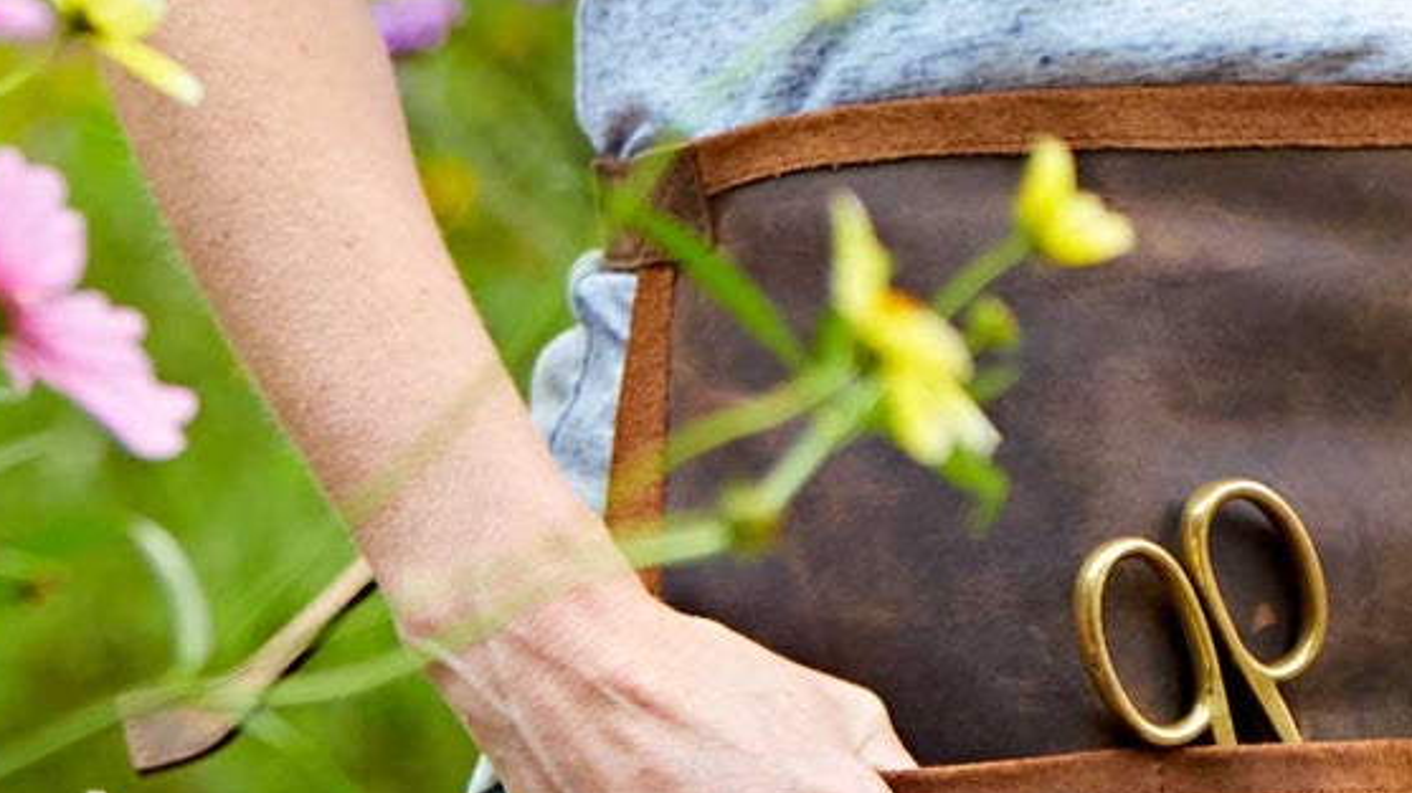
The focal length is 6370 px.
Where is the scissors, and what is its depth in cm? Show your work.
Location: (1202, 619)
Edge pixels: (1149, 743), (1263, 485)
Size in the image = sqrt((1263 - 1149)^2 + (743 - 485)^2) = 282 px
Actual size: about 5.7 cm
Depth = focal length * actual size / size in the image = 6370 * 5.7 / 282 = 128.8 cm
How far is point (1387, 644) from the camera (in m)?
1.303
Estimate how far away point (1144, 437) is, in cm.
128.3
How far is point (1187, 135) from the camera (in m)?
1.284
